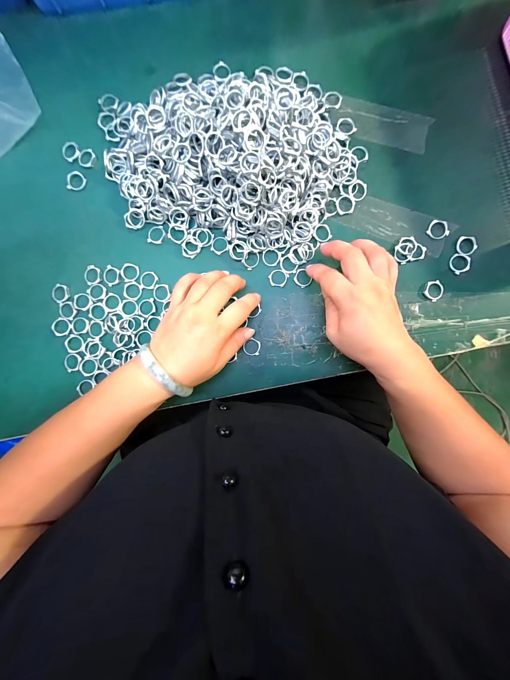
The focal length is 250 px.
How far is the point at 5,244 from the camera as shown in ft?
1.00

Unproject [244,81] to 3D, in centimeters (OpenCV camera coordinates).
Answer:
(-1.1, -27.4, 26.1)

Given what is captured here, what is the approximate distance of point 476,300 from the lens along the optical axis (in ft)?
0.94

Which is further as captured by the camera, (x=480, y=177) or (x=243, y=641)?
(x=480, y=177)

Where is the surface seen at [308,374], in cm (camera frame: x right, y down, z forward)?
(6.4, 4.1, 29.4)

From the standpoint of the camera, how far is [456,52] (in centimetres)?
28.3

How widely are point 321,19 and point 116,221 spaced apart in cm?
34.8

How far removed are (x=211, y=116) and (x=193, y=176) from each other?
5.9cm

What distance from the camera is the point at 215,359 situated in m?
0.24

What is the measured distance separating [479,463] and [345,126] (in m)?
0.39

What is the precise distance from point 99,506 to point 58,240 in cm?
30.3

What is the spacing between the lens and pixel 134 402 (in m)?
0.22

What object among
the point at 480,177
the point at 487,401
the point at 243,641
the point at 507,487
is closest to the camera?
the point at 243,641

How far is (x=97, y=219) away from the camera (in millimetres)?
306

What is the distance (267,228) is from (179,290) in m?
0.12

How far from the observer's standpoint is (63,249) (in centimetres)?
30.6

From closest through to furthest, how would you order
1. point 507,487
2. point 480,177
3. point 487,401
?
point 507,487 → point 480,177 → point 487,401

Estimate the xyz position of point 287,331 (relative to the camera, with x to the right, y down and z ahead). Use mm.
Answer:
(38, -10, 295)

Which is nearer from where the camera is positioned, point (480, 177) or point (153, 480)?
point (153, 480)

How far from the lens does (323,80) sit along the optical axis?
0.957ft

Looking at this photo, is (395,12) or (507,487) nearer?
(507,487)

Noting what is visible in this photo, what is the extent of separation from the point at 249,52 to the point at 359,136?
0.17m

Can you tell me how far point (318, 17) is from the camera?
0.978 ft
